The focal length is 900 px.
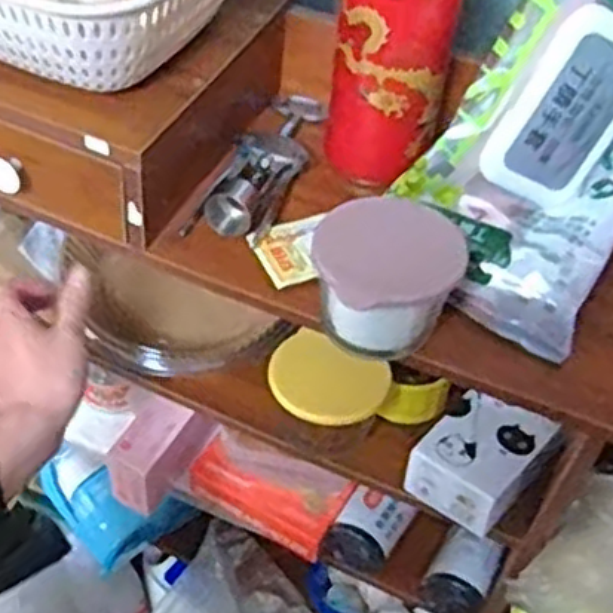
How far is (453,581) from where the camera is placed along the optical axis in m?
0.789

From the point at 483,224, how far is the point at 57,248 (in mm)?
390

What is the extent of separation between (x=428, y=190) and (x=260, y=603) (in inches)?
21.16

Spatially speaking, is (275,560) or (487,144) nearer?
(487,144)

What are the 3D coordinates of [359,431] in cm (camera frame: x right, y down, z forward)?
(4.3, 10.4, 75.5)

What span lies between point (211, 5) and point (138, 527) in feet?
1.782

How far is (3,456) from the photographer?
0.567m

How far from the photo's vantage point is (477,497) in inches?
26.45

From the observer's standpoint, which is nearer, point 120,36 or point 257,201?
point 120,36

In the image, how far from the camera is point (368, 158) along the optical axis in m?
0.698

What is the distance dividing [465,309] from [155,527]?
0.482 m

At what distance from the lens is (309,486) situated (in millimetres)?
843

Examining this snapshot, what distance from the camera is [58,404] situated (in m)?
0.611

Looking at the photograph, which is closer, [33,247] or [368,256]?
[368,256]

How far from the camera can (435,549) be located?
841 mm

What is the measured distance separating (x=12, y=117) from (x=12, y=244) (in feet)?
0.514

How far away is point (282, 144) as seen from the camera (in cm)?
73.3

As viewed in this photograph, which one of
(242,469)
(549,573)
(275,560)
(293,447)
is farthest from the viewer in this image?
(275,560)

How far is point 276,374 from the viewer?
28.16 inches

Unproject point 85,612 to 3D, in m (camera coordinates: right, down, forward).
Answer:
(-0.246, 0.342, 0.967)

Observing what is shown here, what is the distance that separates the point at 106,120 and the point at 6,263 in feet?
0.671

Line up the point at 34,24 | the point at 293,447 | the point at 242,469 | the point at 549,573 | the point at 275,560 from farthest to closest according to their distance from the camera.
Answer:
the point at 275,560, the point at 242,469, the point at 293,447, the point at 549,573, the point at 34,24

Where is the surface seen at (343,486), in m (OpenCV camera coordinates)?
(0.034, 0.167, 0.839)
